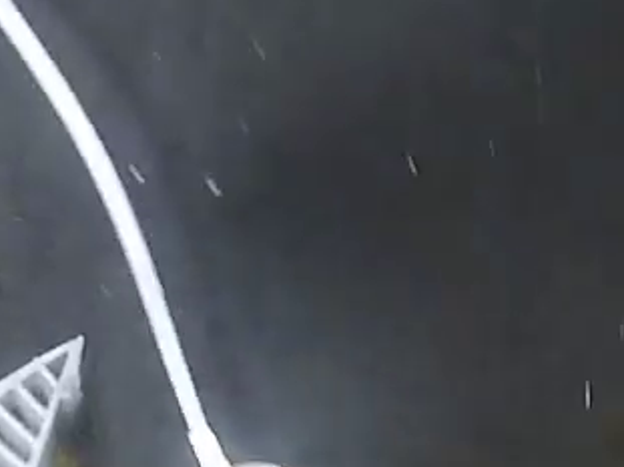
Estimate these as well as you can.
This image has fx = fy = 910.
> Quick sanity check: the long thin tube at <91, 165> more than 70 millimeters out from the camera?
yes
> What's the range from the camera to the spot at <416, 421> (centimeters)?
Around 17.2 centimeters.
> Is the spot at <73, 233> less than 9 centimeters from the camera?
no
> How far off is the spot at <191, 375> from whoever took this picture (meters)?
Maybe 0.164 meters.
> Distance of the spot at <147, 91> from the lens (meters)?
Maybe 0.151 meters.
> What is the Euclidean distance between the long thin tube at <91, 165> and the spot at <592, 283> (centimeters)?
~9.1 centimeters
